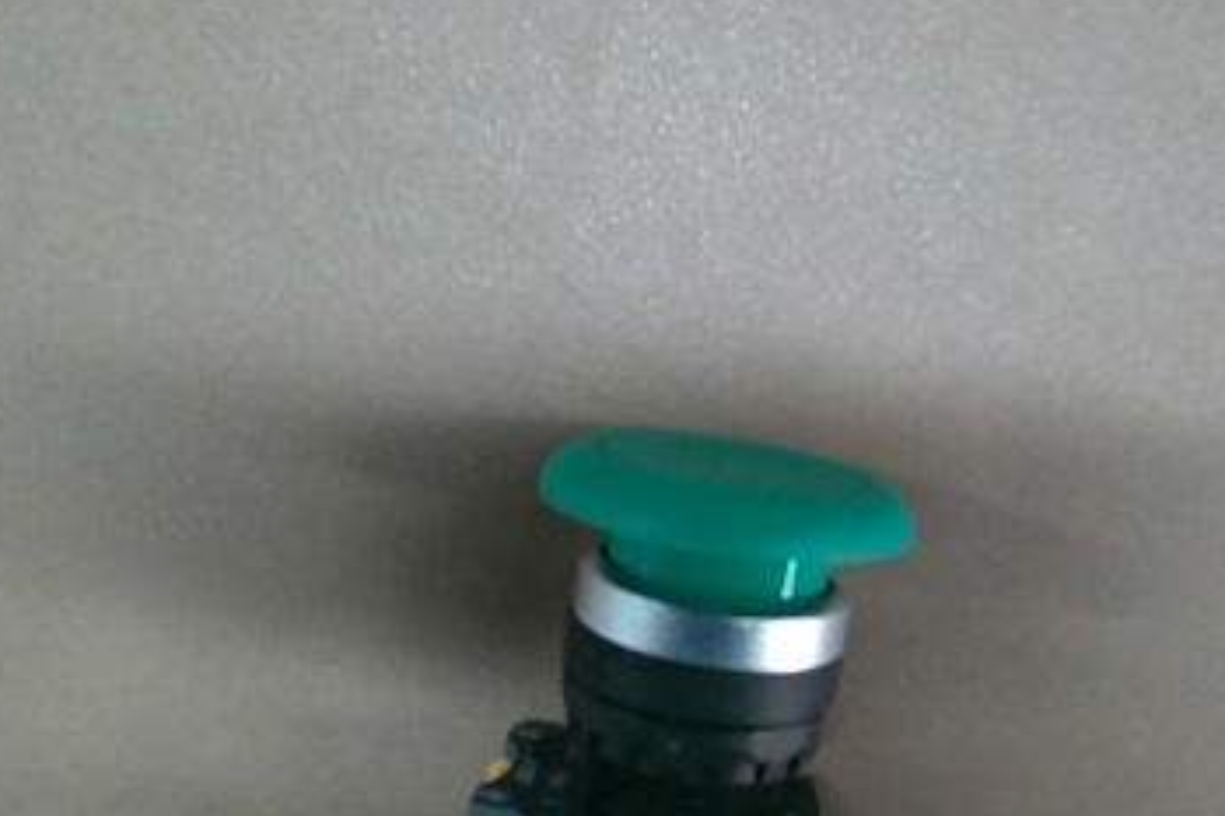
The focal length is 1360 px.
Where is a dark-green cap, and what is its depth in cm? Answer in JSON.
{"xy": [712, 520], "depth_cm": 13.7}
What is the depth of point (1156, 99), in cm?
15.4
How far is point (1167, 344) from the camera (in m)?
0.16
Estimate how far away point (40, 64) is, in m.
0.15
